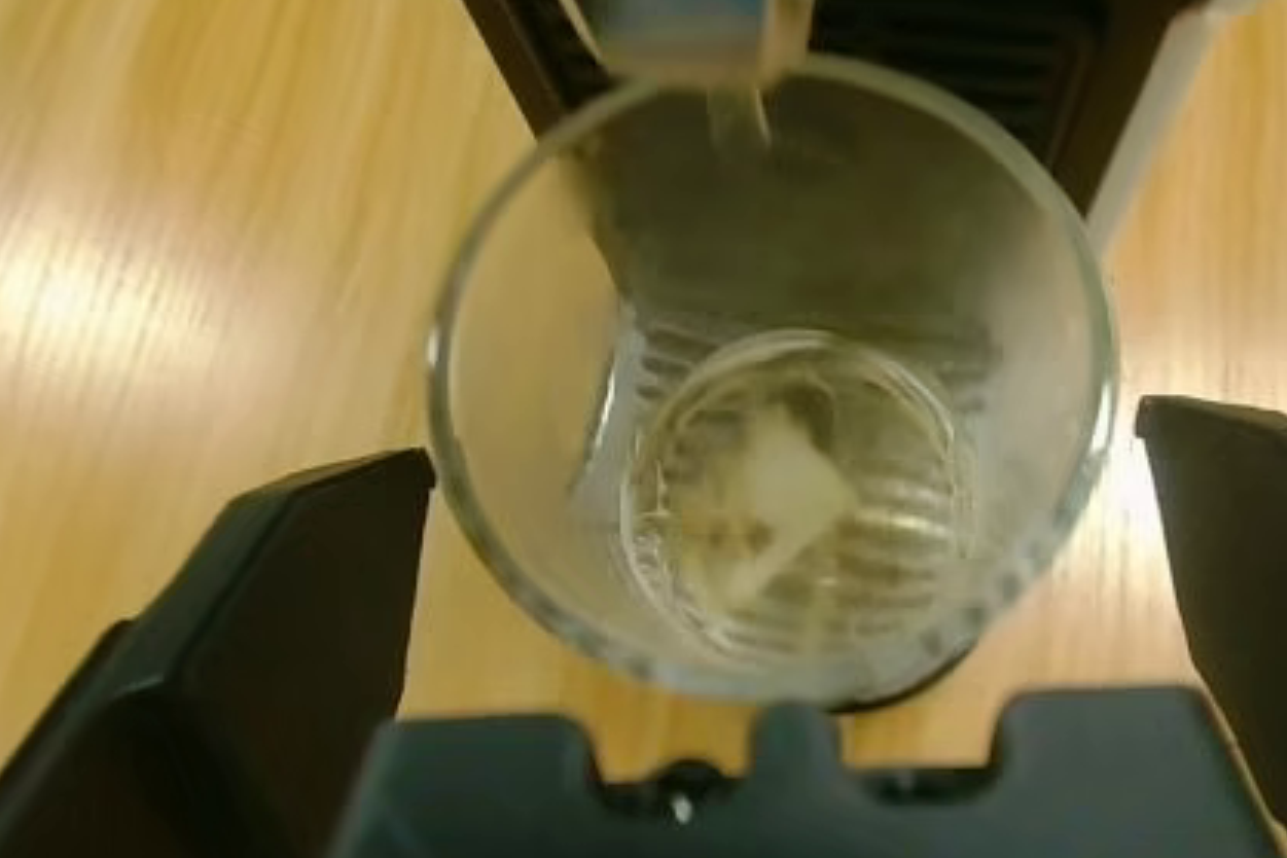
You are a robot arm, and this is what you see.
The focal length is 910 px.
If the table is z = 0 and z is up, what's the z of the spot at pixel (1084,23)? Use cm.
11.1 cm
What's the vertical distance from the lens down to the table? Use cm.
19.6 cm
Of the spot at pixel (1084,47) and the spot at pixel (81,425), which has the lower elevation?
the spot at pixel (81,425)
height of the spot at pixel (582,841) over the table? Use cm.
14.3 cm
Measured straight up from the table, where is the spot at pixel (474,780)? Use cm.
14.1 cm
